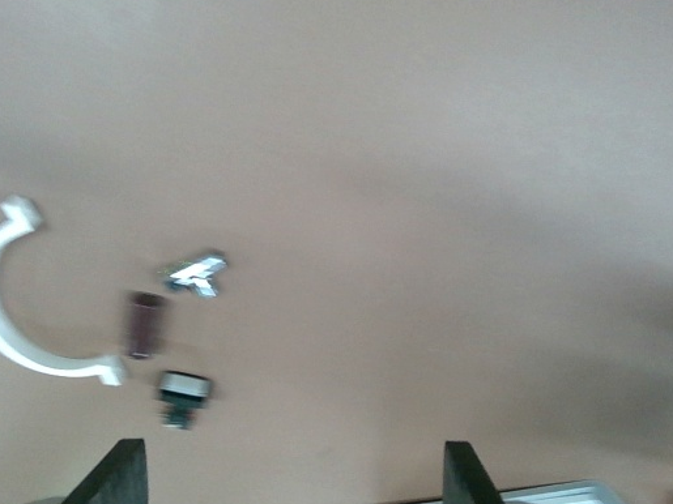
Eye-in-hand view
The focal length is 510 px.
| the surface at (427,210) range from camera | 49.4 cm |
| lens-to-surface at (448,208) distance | 49.5 cm |
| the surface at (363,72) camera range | 45.0 cm |
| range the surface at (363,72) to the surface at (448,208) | 14.9 cm |
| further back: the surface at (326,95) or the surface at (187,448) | the surface at (187,448) |
